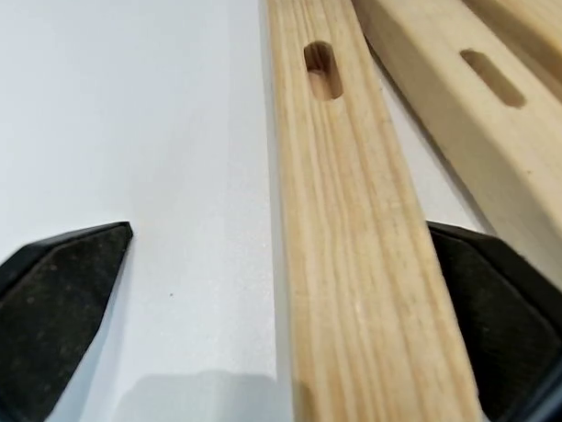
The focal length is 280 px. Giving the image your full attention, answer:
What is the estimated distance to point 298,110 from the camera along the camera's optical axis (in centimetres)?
8.5

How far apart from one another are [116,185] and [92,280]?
49 mm

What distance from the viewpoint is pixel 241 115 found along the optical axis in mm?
131

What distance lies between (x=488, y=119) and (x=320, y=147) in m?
0.060

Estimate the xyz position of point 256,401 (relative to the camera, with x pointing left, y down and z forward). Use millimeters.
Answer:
(7, 55, 79)

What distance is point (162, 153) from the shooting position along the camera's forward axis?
12.0 centimetres

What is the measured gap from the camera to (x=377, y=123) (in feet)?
0.269

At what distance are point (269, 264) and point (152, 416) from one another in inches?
2.19

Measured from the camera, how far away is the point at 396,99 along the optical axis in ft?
0.436

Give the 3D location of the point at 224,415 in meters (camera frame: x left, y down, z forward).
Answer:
(0.016, 0.058, 0.077)

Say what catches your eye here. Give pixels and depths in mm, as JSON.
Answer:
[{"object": "bar", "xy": [359, 249], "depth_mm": 64}]

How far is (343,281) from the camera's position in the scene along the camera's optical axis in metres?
0.061

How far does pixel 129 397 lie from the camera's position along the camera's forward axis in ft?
0.263

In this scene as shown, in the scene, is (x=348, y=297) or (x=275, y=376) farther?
(x=275, y=376)

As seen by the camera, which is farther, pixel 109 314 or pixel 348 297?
pixel 109 314

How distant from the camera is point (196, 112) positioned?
131 mm

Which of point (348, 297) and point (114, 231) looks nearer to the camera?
point (348, 297)

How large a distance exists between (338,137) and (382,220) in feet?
0.090
